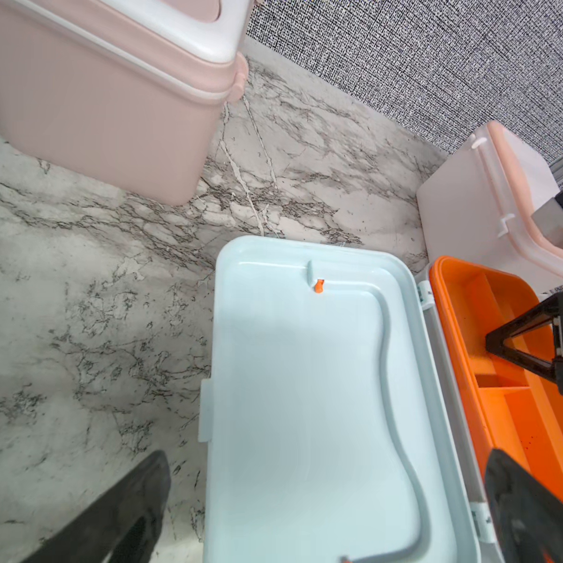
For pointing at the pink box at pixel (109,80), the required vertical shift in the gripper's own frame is up.
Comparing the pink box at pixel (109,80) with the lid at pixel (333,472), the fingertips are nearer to the lid.
